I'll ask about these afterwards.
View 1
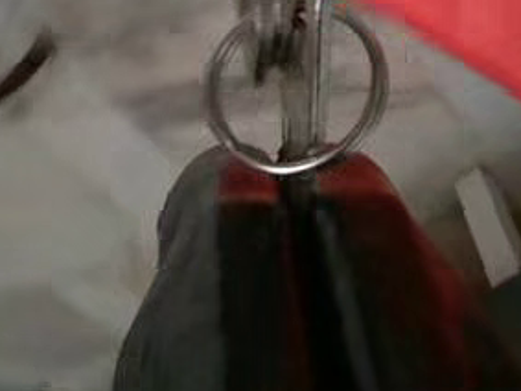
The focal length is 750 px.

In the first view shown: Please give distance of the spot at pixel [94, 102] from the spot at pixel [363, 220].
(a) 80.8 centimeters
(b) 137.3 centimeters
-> a
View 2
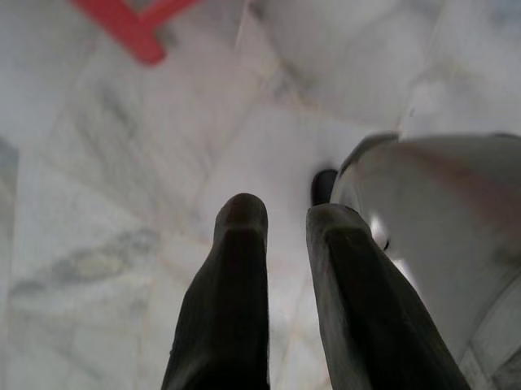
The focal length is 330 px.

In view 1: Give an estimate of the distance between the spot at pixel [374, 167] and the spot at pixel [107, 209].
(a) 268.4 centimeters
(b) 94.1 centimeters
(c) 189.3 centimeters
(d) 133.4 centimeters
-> b
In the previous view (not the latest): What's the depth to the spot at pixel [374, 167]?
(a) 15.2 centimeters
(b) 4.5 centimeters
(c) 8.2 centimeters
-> c
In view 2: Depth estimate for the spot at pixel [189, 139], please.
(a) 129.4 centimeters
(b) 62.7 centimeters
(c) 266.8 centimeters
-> b
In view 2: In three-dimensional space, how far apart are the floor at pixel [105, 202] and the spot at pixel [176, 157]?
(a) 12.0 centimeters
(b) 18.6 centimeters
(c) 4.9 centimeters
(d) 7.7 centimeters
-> b
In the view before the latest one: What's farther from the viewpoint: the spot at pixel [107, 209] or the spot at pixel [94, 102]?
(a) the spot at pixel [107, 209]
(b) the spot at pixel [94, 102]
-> a
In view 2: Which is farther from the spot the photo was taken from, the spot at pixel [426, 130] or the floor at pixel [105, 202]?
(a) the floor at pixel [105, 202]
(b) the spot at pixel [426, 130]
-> a
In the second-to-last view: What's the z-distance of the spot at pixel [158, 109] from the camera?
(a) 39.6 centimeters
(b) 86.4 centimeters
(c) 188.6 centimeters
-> b
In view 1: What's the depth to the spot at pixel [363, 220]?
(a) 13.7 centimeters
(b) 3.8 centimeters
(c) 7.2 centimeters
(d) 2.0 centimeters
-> c
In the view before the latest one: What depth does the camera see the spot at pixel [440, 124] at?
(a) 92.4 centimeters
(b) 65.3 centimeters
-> a
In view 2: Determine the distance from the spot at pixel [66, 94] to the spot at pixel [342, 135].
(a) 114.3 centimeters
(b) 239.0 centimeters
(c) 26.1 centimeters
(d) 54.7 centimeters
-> d
